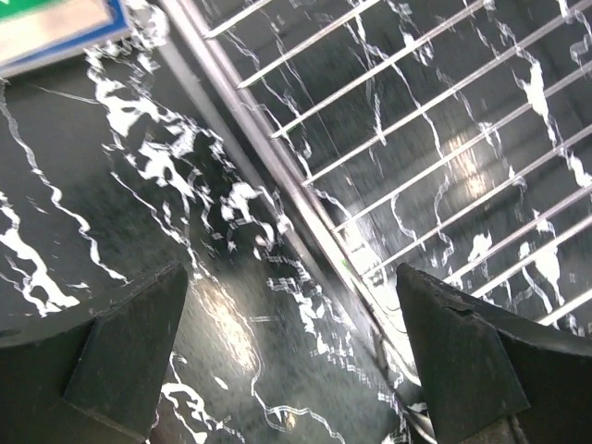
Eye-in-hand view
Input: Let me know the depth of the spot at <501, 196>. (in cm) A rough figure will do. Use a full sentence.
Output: The distance between the camera and the spot at <501, 196> comes out to 22 cm.
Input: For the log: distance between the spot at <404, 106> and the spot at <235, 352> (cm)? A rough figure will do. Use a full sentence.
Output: The distance separating the spot at <404, 106> and the spot at <235, 352> is roughly 18 cm.
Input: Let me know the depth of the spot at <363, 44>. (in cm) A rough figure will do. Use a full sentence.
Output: The distance from the camera to the spot at <363, 44> is 21 cm.
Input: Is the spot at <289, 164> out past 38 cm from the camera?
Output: no
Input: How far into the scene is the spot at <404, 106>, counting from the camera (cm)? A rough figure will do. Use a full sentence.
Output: Measured from the camera, the spot at <404, 106> is 22 cm away.
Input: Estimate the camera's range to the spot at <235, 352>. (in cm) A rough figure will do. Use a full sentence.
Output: The distance between the lens and the spot at <235, 352> is 23 cm.
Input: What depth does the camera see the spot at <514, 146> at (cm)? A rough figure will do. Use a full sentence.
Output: From the lens, the spot at <514, 146> is about 22 cm away.
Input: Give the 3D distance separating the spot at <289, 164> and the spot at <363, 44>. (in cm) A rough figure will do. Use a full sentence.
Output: The real-world distance between the spot at <289, 164> and the spot at <363, 44> is approximately 8 cm.
